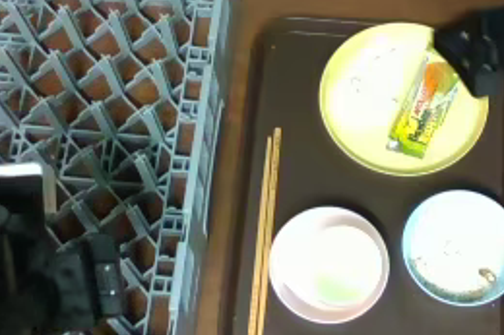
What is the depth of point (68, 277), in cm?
64.4
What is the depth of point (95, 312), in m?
0.653
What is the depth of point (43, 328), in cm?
61.5
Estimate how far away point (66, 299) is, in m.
0.651
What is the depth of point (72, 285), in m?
0.646
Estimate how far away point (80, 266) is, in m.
0.639
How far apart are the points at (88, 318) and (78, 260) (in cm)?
4.8
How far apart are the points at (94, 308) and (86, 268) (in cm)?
3.3
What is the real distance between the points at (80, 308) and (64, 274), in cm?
3.0
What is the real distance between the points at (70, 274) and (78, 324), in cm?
4.2
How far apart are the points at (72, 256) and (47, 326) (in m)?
0.052
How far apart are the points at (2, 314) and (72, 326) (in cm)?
8.7
